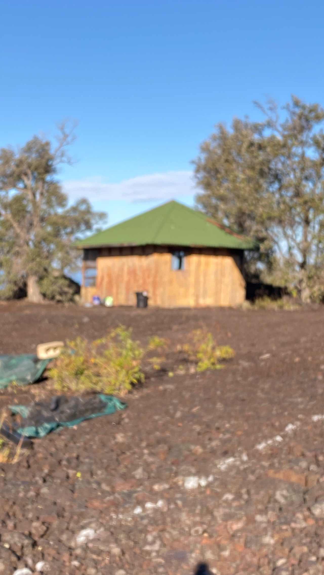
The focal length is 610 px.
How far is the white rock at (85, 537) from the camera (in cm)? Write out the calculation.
Edges: (75, 540), (95, 532)
Real size ≈ 12.9 cm
Size in pixels = √((95 - 75)² + (540 - 532)²) = 22 px
Distance = focal length × real size / size in pixels = 610 × 12.9 / 22 = 357.7 cm
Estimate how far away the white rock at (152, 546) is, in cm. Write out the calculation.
Edges: (143, 549), (160, 541)
Real size ≈ 10.8 cm
Size in pixels = √((160 - 143)² + (549 - 541)²) = 19 px
Distance = focal length × real size / size in pixels = 610 × 10.8 / 19 = 346.7 cm
